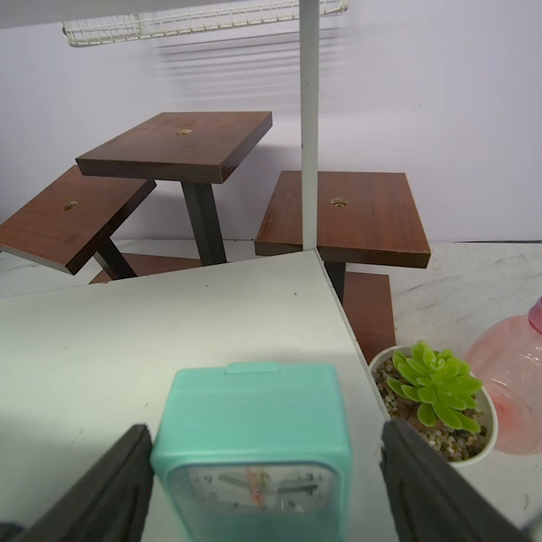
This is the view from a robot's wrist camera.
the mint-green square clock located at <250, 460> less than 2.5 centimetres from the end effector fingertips Yes.
